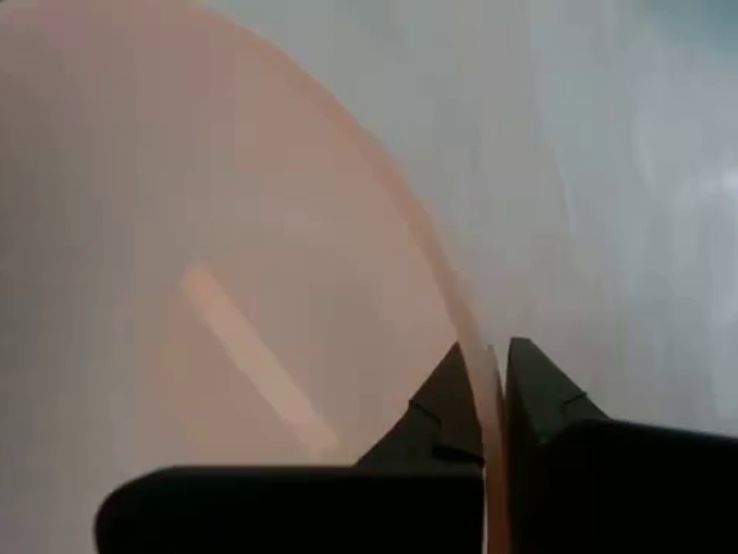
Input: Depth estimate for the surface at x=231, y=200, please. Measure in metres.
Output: 0.158 m
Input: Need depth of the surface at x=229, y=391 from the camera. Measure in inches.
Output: 6.6 in
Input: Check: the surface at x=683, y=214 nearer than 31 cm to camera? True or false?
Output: true
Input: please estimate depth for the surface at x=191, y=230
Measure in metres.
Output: 0.163 m
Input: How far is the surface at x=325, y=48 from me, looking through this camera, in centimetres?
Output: 23.9 cm
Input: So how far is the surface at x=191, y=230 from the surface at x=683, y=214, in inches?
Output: 6.2 in
